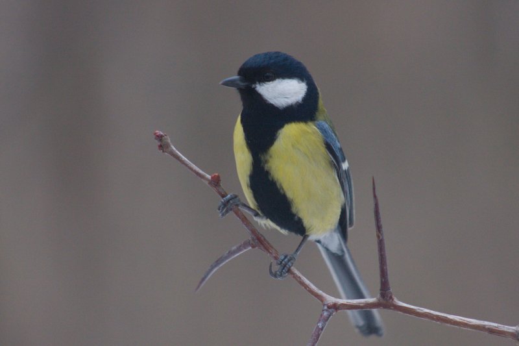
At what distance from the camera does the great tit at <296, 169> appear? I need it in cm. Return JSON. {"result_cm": 34.5}
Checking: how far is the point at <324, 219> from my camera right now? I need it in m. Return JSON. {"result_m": 0.360}
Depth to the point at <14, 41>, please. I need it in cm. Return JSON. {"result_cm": 48.6}
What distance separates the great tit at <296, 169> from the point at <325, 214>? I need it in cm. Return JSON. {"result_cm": 2.8}
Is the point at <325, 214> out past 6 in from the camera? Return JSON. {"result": true}
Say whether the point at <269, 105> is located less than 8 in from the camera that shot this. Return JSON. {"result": false}
